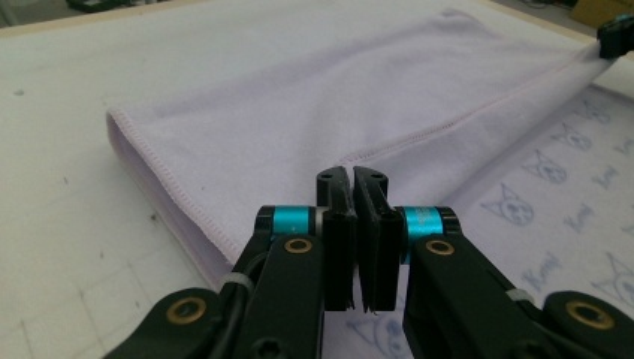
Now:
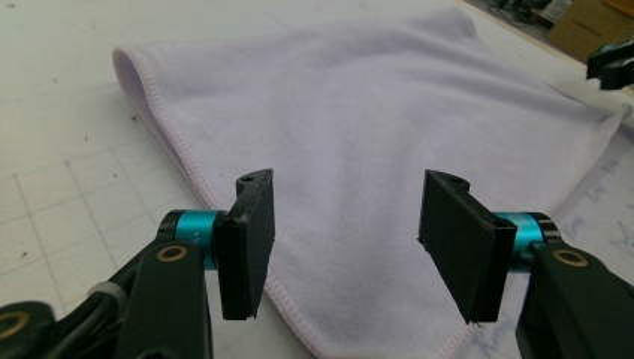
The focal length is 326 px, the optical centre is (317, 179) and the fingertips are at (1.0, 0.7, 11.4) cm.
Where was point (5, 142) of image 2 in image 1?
[12, 276]
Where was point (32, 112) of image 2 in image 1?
[41, 228]
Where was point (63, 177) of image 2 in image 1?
[78, 316]
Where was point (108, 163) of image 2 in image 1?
[128, 287]
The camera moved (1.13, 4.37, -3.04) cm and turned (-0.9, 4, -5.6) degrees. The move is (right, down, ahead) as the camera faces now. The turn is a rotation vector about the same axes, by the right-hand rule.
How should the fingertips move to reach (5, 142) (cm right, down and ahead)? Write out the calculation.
Match in image 1: (12, 276)
Lens distortion: small
Without the rotation = (12, 276) rotated by (0.9, -4, 5.6) degrees = (-41, 244)
Parallax in y = 244 - 142 = 102 px
Pixels from centre = 244 - 179 = 65 px
Depth = (focal length · move down - pixels from centre · move ahead) / parallax = (326 · 4.37 - 65 · (-3.04)) / 102 = (1424.62 - (-197.6)) / 102 = 1622.22 / 102 = 15.9 cm
Right of the camera ≈ -15.4 cm
Down from the camera ≈ -1.8 cm
Offset = (right, down, depth) - fingertips = (-15.4, -1.8, 15.9) - (1.0, 0.7, 11.4) = (-16.4, -2.5, 4.5) cm
Would the fingertips close on that exact spot? no
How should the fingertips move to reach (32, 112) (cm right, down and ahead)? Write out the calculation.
Match in image 1: (41, 228)
Lens distortion: small
Without the rotation = (41, 228) rotated by (0.9, -4, 5.6) degrees = (-4, 196)
Parallax in y = 196 - 112 = 84 px
Pixels from centre = 196 - 179 = 17 px
Depth = (focal length · move down - pixels from centre · move ahead) / parallax = (326 · 4.37 - 17 · (-3.04)) / 84 = (1424.62 - (-51.68)) / 84 = 1476.3 / 84 = 17.6 cm
Right of the camera ≈ -15.6 cm
Down from the camera ≈ -3.6 cm
Offset = (right, down, depth) - fingertips = (-15.6, -3.6, 17.6) - (1.0, 0.7, 11.4) = (-16.6, -4.3, 6.2) cm
Would the fingertips close on that exact spot? no
